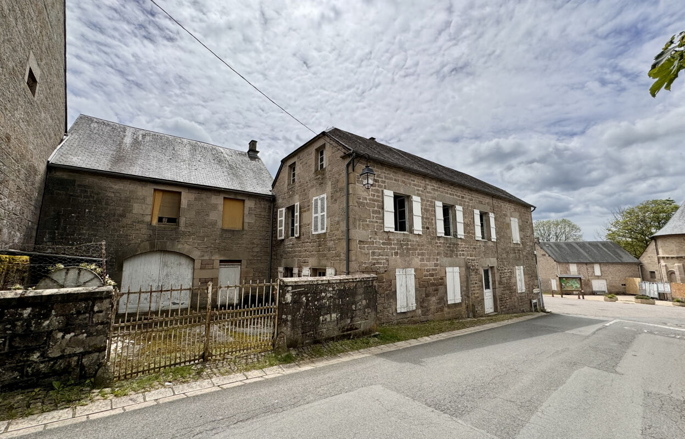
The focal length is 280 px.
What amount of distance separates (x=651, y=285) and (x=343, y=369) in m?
36.6

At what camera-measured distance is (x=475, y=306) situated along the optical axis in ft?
36.3

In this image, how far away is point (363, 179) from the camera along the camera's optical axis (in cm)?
819

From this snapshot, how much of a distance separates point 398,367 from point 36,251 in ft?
34.9

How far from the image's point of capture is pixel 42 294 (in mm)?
3352

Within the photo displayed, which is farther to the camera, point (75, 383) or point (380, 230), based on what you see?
point (380, 230)

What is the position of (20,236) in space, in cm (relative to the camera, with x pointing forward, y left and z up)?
(722, 834, -45)

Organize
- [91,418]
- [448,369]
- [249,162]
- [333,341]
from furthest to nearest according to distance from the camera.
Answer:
1. [249,162]
2. [333,341]
3. [448,369]
4. [91,418]

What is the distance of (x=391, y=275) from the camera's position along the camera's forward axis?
8.60 m

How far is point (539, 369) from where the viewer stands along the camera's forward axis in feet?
16.2

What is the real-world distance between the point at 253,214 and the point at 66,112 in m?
7.94

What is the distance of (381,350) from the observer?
19.2ft

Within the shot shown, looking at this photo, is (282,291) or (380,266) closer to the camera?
(282,291)

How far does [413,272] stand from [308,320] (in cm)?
467

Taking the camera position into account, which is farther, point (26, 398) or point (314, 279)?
point (314, 279)

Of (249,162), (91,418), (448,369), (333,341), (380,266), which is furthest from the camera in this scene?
(249,162)

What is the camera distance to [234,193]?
11.8 meters

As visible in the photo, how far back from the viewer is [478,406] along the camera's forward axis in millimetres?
3475

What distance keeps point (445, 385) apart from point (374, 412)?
4.65 ft

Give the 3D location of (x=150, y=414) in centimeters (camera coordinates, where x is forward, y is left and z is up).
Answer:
(317, 218, -221)

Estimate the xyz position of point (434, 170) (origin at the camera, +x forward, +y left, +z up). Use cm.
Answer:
(1238, -410, 215)

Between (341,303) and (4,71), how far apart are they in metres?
8.36

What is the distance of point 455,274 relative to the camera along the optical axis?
414 inches
